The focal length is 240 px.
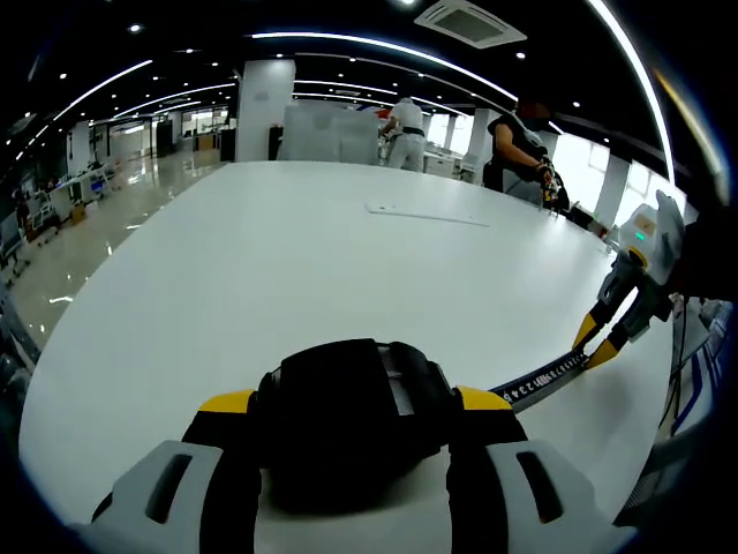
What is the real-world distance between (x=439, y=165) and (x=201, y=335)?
4.091 metres

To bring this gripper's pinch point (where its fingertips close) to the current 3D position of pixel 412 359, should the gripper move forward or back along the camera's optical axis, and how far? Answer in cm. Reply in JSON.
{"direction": "back", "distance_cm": 3.1}

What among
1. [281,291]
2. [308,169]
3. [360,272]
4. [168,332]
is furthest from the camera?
[308,169]

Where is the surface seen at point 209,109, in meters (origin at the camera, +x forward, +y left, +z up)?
(3.550, 3.414, 3.829)

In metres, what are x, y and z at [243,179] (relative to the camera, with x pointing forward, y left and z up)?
(0.618, 0.356, 0.305)

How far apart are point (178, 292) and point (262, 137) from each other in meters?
4.694

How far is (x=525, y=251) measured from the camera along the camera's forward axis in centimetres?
46.3

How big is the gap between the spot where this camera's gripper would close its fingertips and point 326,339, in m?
0.090

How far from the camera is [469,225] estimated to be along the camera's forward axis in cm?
52.1

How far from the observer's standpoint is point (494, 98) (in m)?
3.841

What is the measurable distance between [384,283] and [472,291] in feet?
0.382

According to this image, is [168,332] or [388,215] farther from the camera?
[388,215]

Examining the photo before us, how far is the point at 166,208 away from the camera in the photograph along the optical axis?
401mm

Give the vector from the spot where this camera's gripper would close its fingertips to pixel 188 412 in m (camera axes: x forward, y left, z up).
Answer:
(0.002, 0.124, -0.031)

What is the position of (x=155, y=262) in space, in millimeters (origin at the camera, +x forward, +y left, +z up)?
(242, 284, 27)

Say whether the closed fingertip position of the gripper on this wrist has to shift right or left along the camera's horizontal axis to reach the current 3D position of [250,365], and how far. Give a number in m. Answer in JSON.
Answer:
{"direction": "left", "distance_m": 0.089}

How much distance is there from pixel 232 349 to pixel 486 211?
0.761 meters

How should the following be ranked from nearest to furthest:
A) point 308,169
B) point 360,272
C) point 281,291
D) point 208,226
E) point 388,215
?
point 281,291
point 360,272
point 208,226
point 388,215
point 308,169

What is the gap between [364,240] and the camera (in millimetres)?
362

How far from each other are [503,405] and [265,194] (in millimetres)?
564

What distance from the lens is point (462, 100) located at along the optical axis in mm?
4695

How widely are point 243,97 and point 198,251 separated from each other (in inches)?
186.40

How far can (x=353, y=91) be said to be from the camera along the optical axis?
515.6cm

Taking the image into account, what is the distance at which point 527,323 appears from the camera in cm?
25.0

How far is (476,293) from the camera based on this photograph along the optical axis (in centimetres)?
28.7
